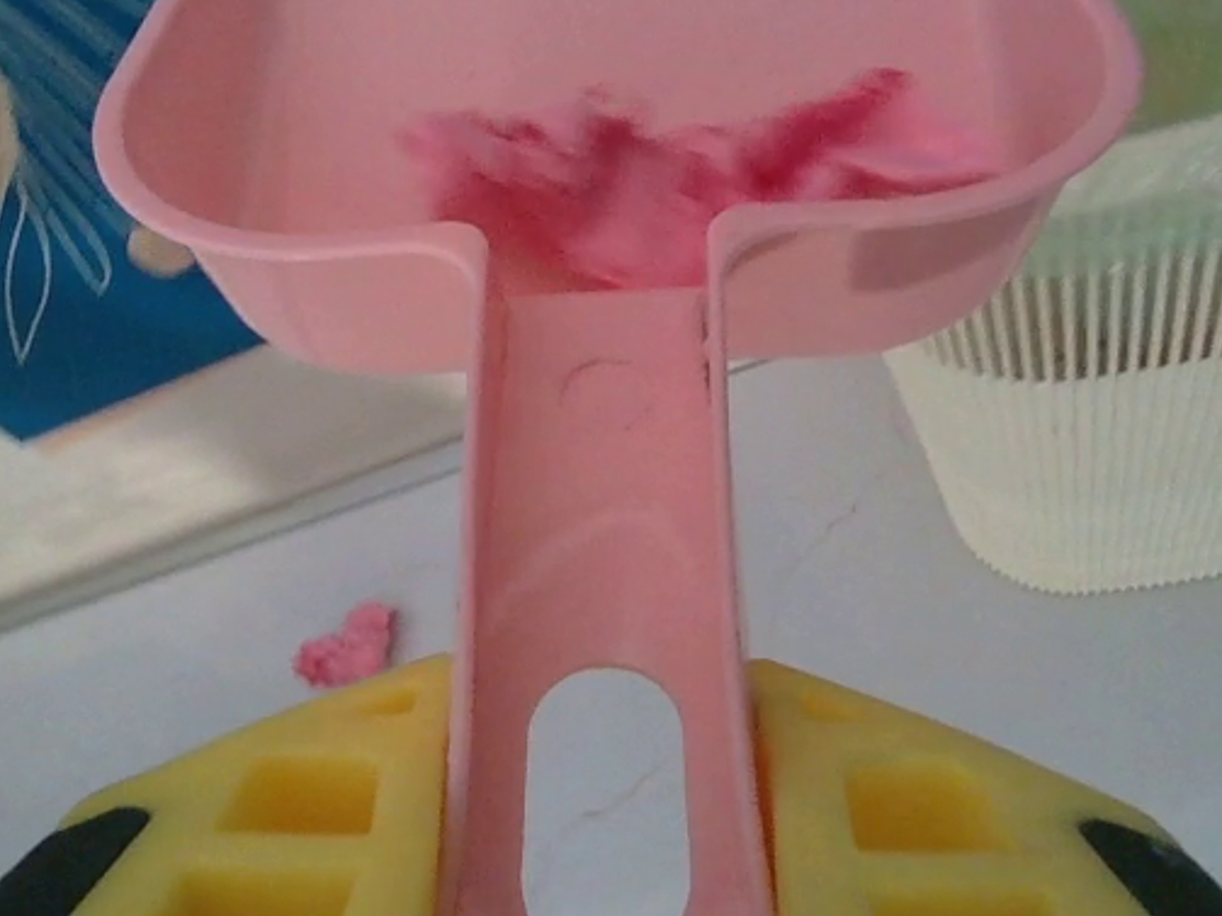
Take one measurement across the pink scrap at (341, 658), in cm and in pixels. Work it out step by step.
Physical size ≈ 6.2 cm
Edge pixels: (308, 682), (395, 619)
Apparent size = √((395 − 308)² + (682 − 619)²) = 107 px
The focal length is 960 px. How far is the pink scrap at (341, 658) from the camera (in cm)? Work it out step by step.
Distance = focal length × physical size / apparent size = 960 × 6.2 / 107 = 55.6 cm
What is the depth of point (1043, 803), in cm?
6.8
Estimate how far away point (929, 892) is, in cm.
5.9
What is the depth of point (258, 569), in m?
0.65
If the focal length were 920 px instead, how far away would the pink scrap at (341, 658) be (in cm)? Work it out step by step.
Distance = focal length × physical size / apparent size = 920 × 6.2 / 107 = 53.3 cm
